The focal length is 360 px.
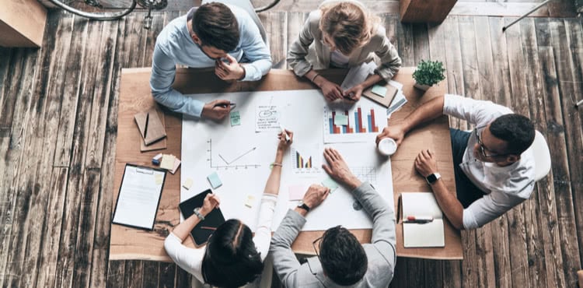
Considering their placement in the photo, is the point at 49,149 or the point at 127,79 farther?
the point at 49,149

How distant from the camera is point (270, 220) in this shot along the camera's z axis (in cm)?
166

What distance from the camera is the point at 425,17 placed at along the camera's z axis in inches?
105

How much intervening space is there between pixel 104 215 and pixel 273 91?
1.58m

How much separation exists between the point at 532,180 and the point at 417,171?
0.52 metres

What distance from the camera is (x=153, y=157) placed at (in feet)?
5.69

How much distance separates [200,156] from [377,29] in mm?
1061

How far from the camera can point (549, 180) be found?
252 cm

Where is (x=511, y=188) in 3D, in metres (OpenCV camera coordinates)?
(1.00, 0.20, 1.62)

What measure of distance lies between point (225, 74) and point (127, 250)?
942mm

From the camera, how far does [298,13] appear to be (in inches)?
109

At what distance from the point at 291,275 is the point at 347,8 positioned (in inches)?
47.6

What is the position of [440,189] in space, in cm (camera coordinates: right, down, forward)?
(69, 21, 166)

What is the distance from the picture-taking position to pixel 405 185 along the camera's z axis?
1.71m

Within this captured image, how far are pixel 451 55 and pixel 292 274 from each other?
2073 millimetres

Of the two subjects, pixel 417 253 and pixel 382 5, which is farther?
pixel 382 5

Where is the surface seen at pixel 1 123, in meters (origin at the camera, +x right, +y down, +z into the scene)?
(-2.11, -0.15, 2.59)

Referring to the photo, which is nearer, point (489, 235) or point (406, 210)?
point (406, 210)

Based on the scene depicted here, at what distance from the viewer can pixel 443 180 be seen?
1705 mm

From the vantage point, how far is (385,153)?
5.56 ft

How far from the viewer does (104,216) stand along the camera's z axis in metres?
2.49
